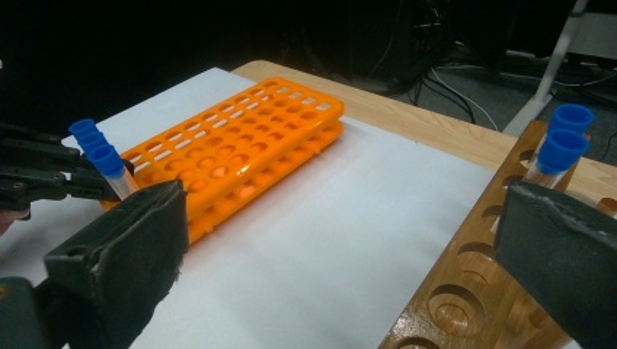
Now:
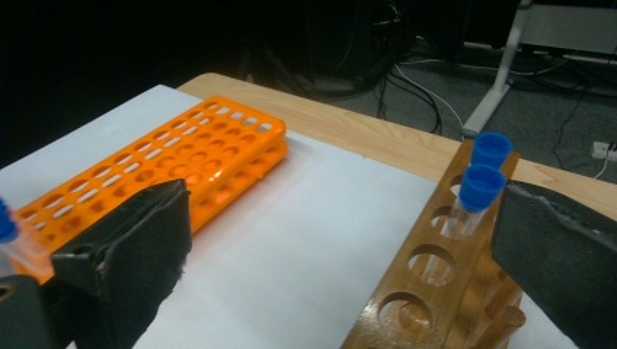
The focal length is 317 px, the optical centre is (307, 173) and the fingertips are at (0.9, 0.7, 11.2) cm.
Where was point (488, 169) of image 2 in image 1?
[571, 133]
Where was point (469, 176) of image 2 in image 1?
[552, 138]
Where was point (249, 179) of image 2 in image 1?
[307, 153]
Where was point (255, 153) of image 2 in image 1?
[315, 129]
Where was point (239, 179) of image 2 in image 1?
[298, 153]
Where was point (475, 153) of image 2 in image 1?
[555, 121]
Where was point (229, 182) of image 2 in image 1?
[288, 155]
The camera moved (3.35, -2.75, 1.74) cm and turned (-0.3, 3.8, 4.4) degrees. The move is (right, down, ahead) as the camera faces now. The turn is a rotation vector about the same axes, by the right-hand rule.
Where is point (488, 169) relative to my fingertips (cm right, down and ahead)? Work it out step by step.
In image 1: (571, 133)
Lens distortion: small
Corrected for the turn = (571, 133) rotated by (0.3, -3.8, -4.4) degrees = (534, 115)
Parallax in y = 115 - 169 = -54 px
Pixels from centre = 115 - 173 = -58 px
Depth = (focal length × move down - pixels from centre × move ahead) / parallax = (317 × (-2.75) - (-58) × 1.74) / (-54) = (-871.75 - (-100.92)) / (-54) = -770.83 / (-54) = 14.3 cm
Right of the camera = (x - centre x) × depth / focal length = (488 - 307) × 14.3 / 317 = 8.2 cm
Down from the camera = (y - centre y) × depth / focal length = (169 - 173) × 14.3 / 317 = -0.2 cm
From the fingertips = (right, down, depth) - fingertips = (8.2, -0.2, 14.3) - (0.9, 0.7, 11.2) = (7.3, -0.9, 3.1) cm
Between the fingers? no
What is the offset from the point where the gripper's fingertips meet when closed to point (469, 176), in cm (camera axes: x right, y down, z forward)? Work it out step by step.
In image 1: (552, 138)
Lens distortion: small
Corrected for the turn = (552, 138) rotated by (0.3, -3.8, -4.4) degrees = (517, 121)
Parallax in y = 121 - 176 = -55 px
Pixels from centre = 121 - 173 = -52 px
Depth = (focal length × move down - pixels from centre × move ahead) / parallax = (317 × (-2.75) - (-52) × 1.74) / (-55) = (-871.75 - (-90.48)) / (-55) = -781.27 / (-55) = 14.2 cm
Right of the camera = (x - centre x) × depth / focal length = (469 - 307) × 14.2 / 317 = 7.3 cm
Down from the camera = (y - centre y) × depth / focal length = (176 - 173) × 14.2 / 317 = 0.1 cm
From the fingertips = (right, down, depth) - fingertips = (7.3, 0.1, 14.2) - (0.9, 0.7, 11.2) = (6.4, -0.6, 3.0) cm
Between the fingers? no
